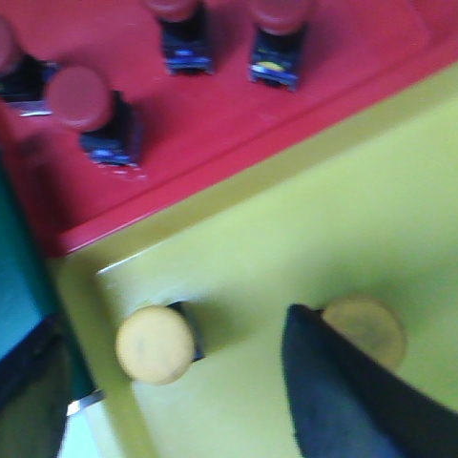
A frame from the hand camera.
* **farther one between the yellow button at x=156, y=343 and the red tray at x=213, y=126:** red tray
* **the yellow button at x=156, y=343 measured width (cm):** 4
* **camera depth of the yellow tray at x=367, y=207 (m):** 0.30
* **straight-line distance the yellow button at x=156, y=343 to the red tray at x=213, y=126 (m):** 0.16
